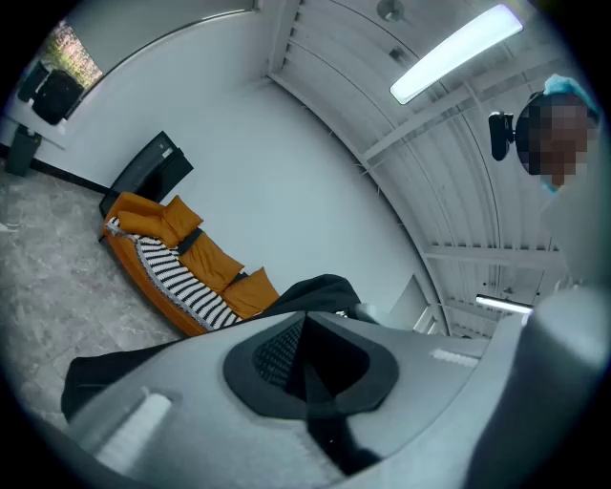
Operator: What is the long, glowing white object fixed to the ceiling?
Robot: A ceiling light
Operator: Which sits further from the lens, the spot at <172, 276> or the sofa at pixel <180, 267>?
Robot: the sofa at pixel <180, 267>
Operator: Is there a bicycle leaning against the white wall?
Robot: No, there is no bicycle against the wall.
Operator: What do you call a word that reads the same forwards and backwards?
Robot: A palindrome
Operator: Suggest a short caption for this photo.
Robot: Tilted fisheye view of a white-walled room
